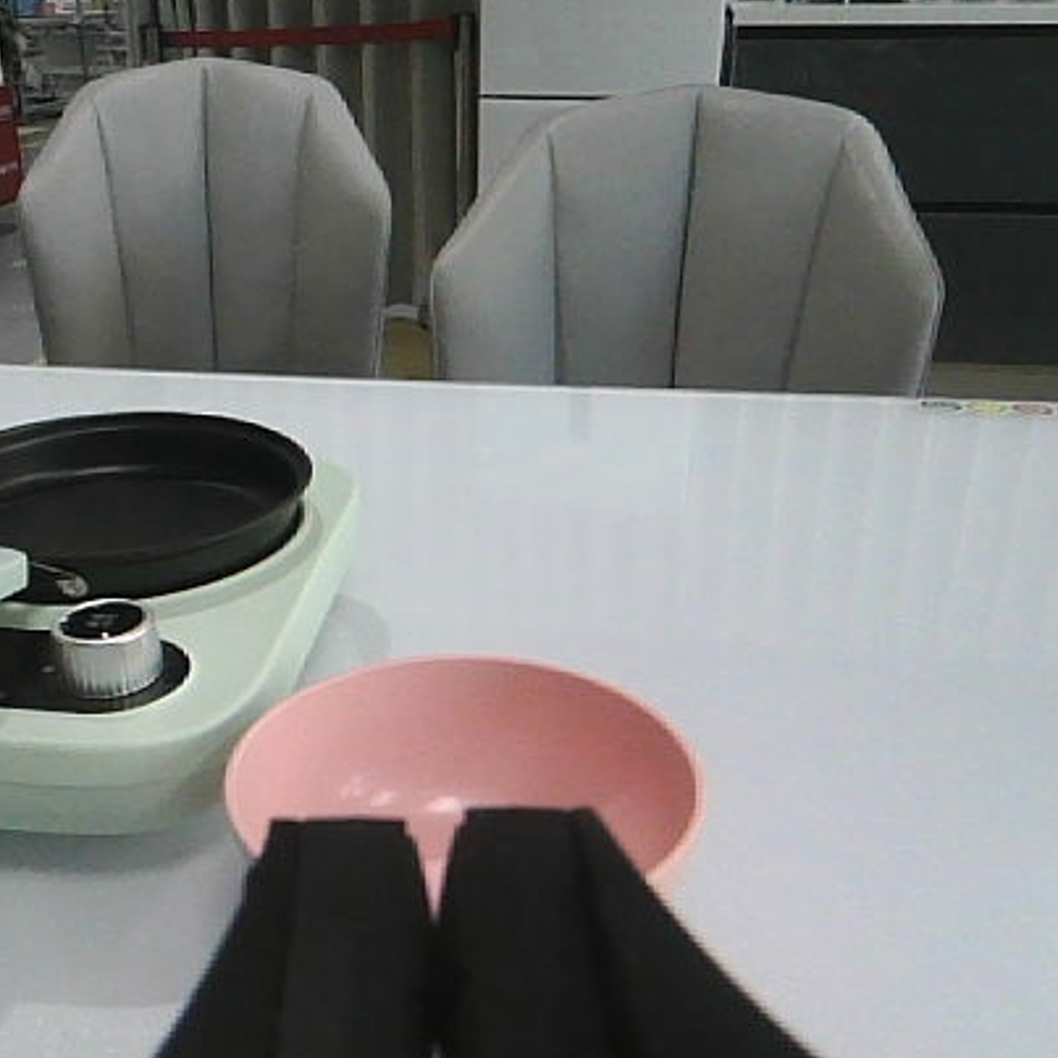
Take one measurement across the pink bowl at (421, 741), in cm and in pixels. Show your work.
True size ≈ 13.1 cm
Edge pixels: (227, 777), (699, 777)
Apparent size = 699 − 227 = 472 px
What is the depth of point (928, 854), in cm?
41.9
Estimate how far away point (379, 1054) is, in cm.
8.3
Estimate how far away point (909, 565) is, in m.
0.626
